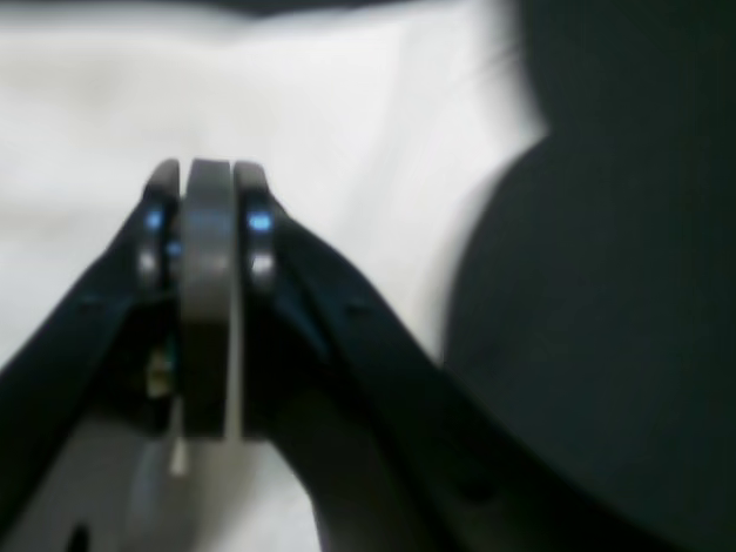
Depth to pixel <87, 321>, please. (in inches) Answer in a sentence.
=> The z-distance from the camera to pixel <87, 321> is 3.0 in.
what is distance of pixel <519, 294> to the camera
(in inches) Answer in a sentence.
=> In camera coordinates, pixel <519, 294> has a depth of 6.3 in.
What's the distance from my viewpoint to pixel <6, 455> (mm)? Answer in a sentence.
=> Pixel <6, 455> lies at roughly 55 mm from the camera.
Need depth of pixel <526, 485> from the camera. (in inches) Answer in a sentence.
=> From the lens, pixel <526, 485> is about 2.5 in away.
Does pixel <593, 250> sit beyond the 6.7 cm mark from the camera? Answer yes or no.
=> yes
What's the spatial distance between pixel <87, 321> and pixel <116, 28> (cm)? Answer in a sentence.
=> The 3D distance between pixel <87, 321> and pixel <116, 28> comes to 8.9 cm.
